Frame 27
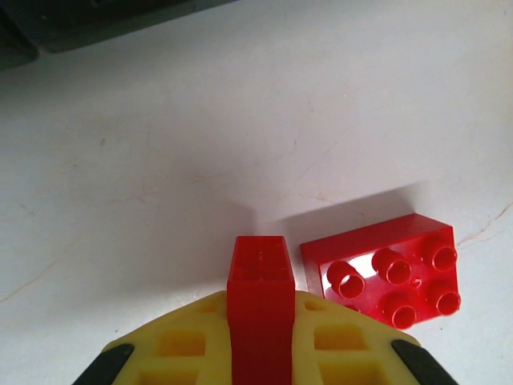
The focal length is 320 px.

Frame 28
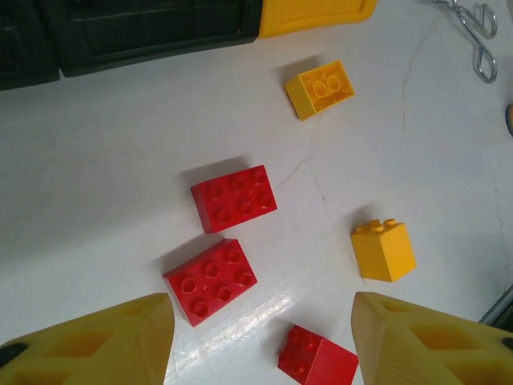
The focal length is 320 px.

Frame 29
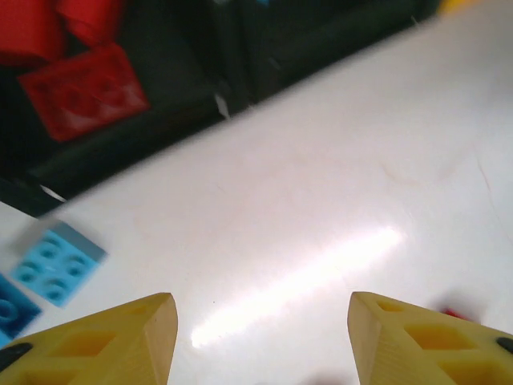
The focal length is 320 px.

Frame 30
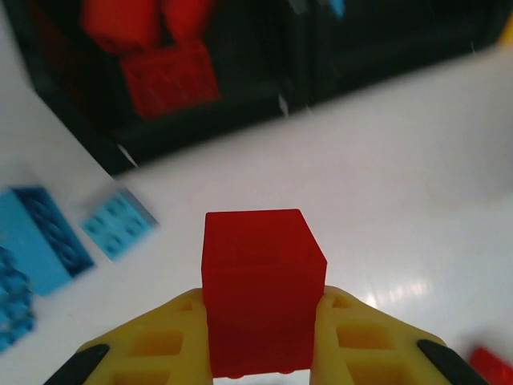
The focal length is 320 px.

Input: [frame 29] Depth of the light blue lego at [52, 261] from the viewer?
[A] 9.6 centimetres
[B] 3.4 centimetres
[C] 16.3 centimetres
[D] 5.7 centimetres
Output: C
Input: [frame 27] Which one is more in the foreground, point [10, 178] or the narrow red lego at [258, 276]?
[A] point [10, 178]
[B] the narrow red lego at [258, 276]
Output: B
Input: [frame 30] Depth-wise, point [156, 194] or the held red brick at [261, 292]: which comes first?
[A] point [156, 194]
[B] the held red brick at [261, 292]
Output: B
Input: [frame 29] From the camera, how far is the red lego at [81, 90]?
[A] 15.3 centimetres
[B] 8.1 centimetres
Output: A
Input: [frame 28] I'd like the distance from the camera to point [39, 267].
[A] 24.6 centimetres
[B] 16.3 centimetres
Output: B
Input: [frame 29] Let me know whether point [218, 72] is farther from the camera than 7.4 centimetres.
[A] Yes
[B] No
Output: A
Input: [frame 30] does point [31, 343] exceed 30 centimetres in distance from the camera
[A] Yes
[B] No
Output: B
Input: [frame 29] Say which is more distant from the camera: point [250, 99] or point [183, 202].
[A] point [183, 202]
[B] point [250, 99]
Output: A
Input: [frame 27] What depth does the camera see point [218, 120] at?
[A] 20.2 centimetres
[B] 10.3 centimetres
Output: B
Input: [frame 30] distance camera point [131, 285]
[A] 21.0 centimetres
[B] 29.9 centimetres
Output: A
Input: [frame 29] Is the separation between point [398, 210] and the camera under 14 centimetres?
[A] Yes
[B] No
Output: B
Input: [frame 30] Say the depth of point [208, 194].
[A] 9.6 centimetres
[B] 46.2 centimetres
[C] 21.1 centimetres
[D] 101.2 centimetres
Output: C
